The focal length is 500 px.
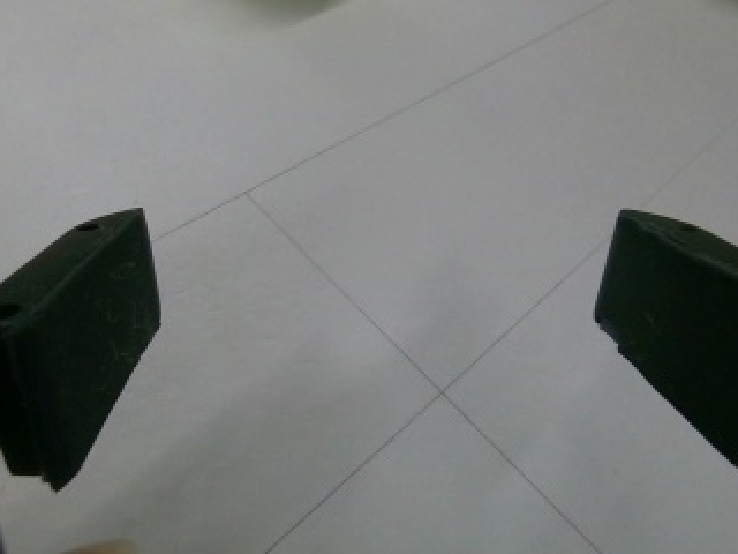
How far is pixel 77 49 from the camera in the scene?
203mm

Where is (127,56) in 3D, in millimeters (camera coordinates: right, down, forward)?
(-101, -92, 204)

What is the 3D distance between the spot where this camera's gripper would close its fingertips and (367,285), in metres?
0.046

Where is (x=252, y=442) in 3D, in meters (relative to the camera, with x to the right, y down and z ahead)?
(-0.029, 0.041, 0.124)

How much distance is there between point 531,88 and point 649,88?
0.191 ft

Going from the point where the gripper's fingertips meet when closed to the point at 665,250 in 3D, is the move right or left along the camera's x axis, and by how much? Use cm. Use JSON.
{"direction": "right", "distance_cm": 4.8}

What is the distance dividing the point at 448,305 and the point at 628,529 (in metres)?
0.072

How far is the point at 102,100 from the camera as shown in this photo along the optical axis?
7.39 inches

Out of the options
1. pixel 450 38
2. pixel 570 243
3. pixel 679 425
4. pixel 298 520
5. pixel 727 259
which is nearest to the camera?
pixel 727 259

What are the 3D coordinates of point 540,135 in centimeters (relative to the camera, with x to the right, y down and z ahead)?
(6.9, -5.7, 20.4)

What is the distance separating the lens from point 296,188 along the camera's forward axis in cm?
17.1

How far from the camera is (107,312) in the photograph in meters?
0.076

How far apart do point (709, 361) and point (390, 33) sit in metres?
0.206

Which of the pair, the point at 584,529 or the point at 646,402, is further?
the point at 646,402

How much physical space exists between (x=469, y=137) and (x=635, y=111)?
81 millimetres

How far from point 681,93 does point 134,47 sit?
24.4cm

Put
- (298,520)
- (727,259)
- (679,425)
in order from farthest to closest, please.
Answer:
(679,425), (298,520), (727,259)

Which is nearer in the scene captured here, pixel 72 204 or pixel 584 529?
pixel 584 529

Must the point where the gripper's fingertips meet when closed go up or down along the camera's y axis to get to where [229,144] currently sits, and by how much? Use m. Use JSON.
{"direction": "up", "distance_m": 0.044}

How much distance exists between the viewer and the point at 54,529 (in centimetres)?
10.9

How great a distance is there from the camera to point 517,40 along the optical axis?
24.2cm

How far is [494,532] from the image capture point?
4.73 inches

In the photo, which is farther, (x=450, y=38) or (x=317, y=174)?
(x=450, y=38)

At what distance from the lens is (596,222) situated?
18.0 centimetres

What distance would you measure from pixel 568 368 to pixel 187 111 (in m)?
0.161

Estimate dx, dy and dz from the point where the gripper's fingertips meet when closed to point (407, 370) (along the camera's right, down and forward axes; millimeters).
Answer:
(11, 31, 32)

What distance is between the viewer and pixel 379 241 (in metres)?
0.163
